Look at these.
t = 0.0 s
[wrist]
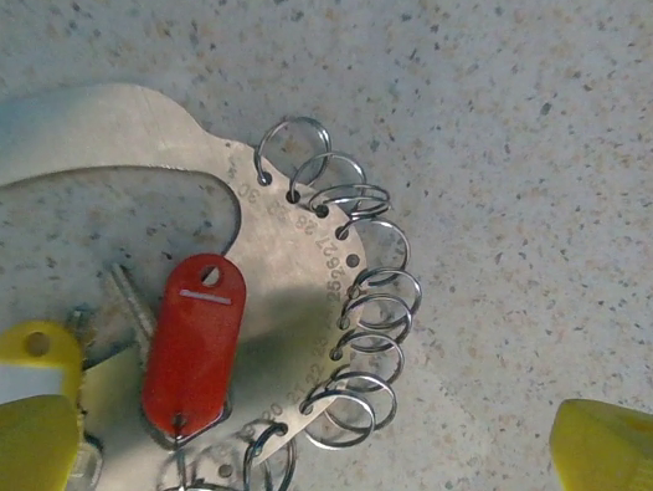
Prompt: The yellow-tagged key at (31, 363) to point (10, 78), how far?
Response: approximately 0.074 metres

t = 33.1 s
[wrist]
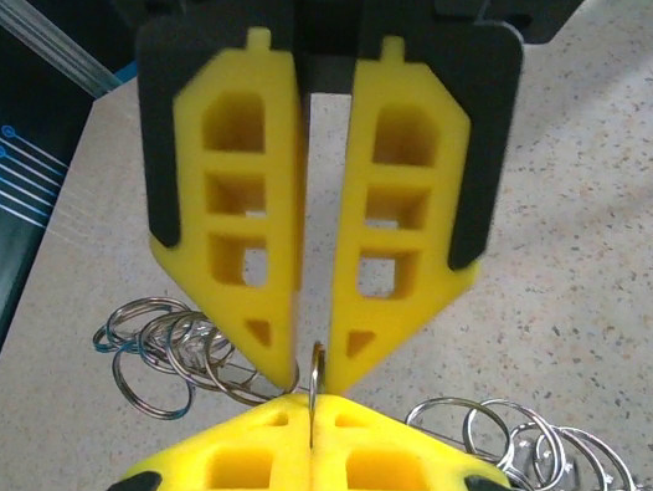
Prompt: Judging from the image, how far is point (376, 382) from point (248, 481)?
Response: approximately 0.236 metres

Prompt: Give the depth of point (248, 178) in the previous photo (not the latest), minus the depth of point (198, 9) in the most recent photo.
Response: 0.066 metres

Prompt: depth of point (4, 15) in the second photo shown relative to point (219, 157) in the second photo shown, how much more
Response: approximately 0.592 metres

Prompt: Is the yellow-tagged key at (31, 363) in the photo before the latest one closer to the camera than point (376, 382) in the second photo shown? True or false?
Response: true

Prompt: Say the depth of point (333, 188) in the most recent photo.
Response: approximately 0.394 metres

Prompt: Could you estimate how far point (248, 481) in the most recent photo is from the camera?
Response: approximately 0.072 metres

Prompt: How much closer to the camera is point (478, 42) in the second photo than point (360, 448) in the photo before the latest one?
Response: 0.083 metres

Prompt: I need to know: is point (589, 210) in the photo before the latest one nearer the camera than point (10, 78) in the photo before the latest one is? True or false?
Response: false

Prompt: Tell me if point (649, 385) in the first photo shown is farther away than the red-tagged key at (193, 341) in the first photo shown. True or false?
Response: true

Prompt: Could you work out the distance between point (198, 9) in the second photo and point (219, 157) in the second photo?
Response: approximately 0.024 metres

